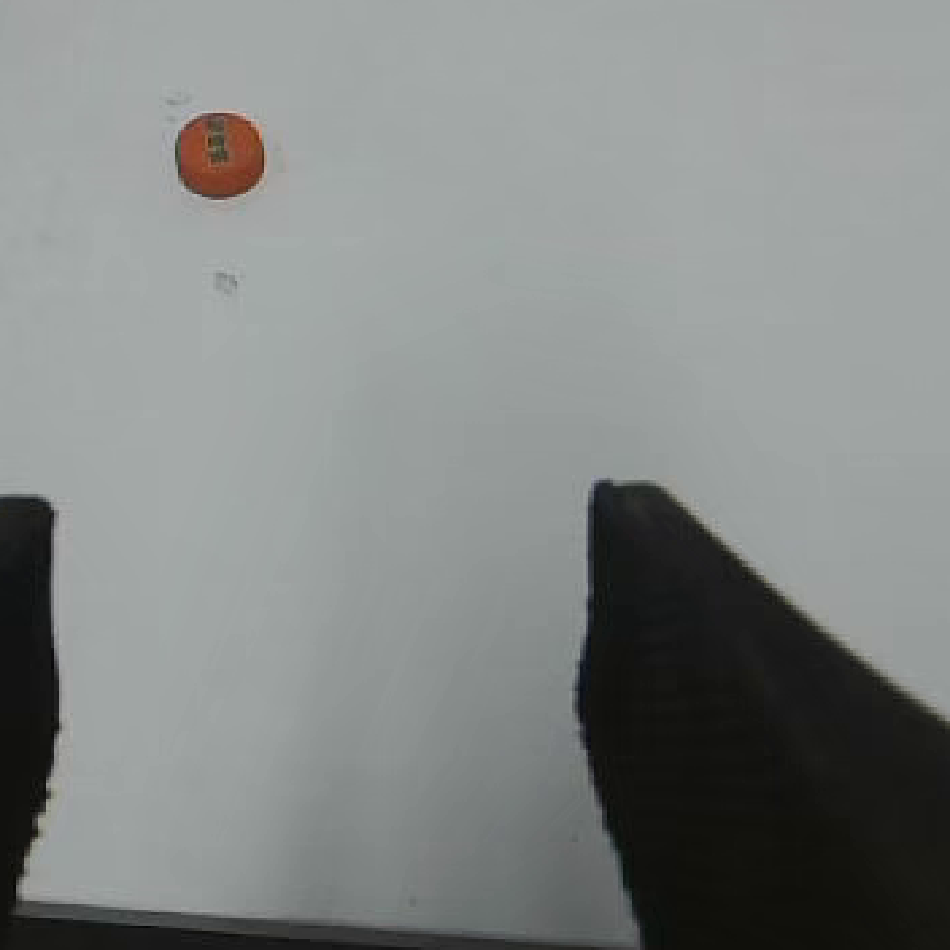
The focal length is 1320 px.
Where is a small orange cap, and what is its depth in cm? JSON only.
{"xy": [219, 152], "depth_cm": 43.6}
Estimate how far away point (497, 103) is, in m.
0.467
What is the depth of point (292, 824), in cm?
32.0
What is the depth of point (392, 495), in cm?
37.4
